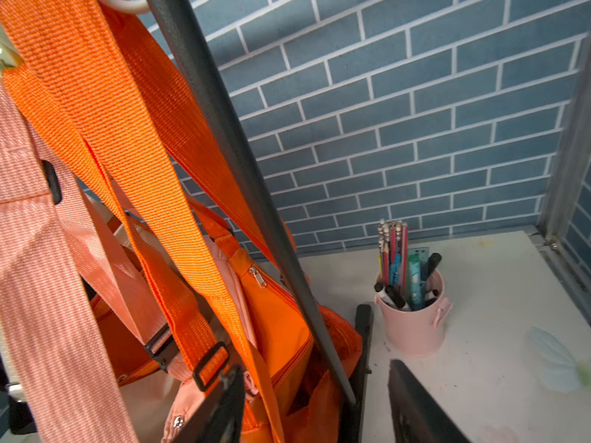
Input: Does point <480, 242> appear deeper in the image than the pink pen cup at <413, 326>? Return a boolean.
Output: True
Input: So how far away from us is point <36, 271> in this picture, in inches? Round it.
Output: 6 in.
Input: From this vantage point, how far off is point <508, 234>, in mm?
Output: 481 mm.
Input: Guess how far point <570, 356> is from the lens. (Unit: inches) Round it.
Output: 12 in.
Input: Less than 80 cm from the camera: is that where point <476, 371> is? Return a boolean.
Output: True
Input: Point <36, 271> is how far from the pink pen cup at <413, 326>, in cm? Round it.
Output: 38 cm.
